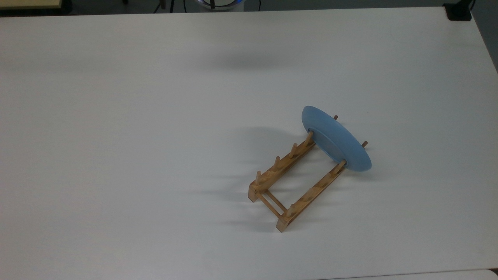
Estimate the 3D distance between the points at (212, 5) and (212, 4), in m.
0.003
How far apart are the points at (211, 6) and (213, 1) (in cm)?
1.1
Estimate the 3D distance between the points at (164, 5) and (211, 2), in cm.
9.0
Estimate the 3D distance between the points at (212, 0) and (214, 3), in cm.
1.1
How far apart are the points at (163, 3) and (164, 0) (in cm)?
1.4
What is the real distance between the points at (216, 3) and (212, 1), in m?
0.011
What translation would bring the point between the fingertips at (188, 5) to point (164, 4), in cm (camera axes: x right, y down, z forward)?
-4.3, 0.0, -0.7
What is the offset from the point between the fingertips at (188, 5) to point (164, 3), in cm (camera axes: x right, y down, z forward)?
-4.3, -0.2, -0.7
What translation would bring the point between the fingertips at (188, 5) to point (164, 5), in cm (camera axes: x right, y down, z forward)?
-4.3, 0.3, -0.7
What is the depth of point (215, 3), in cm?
64.8
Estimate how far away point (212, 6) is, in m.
0.649
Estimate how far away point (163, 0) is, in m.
0.648
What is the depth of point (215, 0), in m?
0.644
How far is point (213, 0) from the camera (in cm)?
64.3
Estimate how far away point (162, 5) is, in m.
0.645
